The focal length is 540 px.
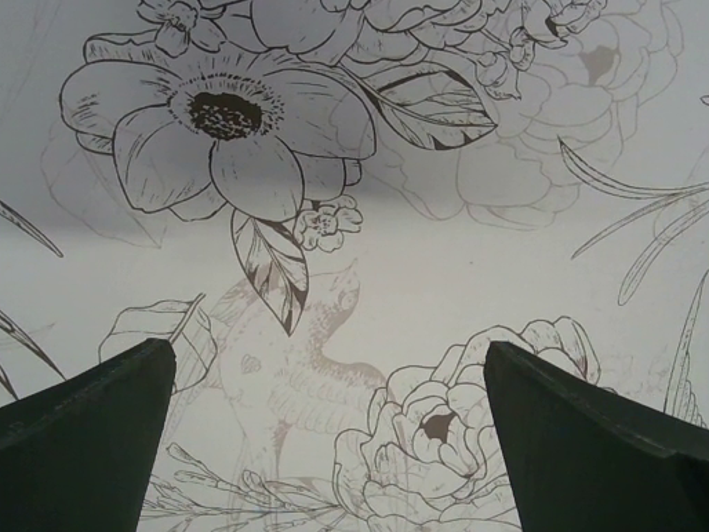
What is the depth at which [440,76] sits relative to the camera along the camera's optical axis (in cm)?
18.5

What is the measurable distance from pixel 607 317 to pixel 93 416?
0.205 metres

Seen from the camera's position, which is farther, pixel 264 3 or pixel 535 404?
pixel 264 3

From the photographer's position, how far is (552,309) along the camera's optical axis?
0.737 ft

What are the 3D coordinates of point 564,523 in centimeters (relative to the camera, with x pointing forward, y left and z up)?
(9.8, -3.9, -4.7)

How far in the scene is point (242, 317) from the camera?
0.661 feet

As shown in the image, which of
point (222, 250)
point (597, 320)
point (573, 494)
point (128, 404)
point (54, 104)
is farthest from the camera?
point (597, 320)

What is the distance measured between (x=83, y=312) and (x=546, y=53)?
0.186 metres

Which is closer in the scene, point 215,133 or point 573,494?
point 573,494

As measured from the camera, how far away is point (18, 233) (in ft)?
0.579

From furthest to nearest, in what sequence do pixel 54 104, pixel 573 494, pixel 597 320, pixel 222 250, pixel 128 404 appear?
1. pixel 597 320
2. pixel 222 250
3. pixel 54 104
4. pixel 128 404
5. pixel 573 494

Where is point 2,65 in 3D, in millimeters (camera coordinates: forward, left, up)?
(160, 107, 61)

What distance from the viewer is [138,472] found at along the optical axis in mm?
123

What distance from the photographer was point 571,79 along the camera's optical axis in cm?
19.3

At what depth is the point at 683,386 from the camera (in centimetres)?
25.2

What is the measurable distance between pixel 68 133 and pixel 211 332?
0.084 meters

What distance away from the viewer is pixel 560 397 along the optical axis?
100 millimetres

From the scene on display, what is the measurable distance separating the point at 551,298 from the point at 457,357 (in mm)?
45

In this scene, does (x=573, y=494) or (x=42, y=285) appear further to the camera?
(x=42, y=285)

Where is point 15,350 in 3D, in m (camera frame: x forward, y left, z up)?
(0.190, 0.124, -0.031)

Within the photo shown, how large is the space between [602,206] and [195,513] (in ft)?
0.695

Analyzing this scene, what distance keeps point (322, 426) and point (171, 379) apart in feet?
0.301

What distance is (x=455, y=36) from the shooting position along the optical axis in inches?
7.13
